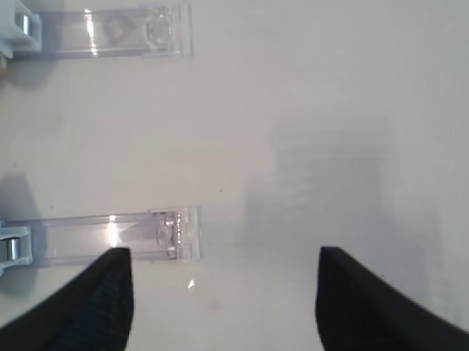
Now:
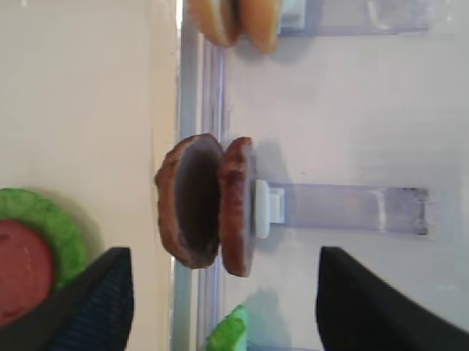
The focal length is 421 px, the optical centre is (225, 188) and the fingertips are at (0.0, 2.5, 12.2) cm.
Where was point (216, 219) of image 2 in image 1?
out of view
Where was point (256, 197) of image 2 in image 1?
out of view
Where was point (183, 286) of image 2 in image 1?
out of view
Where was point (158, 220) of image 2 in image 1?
out of view
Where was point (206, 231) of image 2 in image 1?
out of view
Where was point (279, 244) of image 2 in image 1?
[32, 287]
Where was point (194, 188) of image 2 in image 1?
out of view
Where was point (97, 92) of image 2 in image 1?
out of view
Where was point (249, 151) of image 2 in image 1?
out of view
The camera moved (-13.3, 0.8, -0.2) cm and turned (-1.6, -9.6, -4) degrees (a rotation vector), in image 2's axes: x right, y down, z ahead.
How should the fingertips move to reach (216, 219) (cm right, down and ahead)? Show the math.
In image 1: out of view, so can't triangulate
Depth by eye ≈ 29.3 cm
Right of the camera = (x - centre x) × depth / focal length = (216 - 225) × 29.3 / 421 = -0.6 cm
Down from the camera = (y - centre y) × depth / focal length = (219 - 188) × 29.3 / 421 = 2.2 cm
Offset = (right, down, depth) - fingertips = (-0.6, 2.2, 29.3) - (0.0, 2.5, 12.2) = (-0.6, -0.3, 17.1) cm
Between the fingers? no
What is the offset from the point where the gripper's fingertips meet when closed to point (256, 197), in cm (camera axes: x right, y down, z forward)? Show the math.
In image 1: out of view, so can't triangulate
Depth by eye ≈ 28.6 cm
Right of the camera = (x - centre x) × depth / focal length = (256 - 225) × 28.6 / 421 = 2.1 cm
Down from the camera = (y - centre y) × depth / focal length = (197 - 188) × 28.6 / 421 = 0.6 cm
Offset = (right, down, depth) - fingertips = (2.1, 0.6, 28.6) - (0.0, 2.5, 12.2) = (2.1, -1.9, 16.4) cm
Between the fingers? no
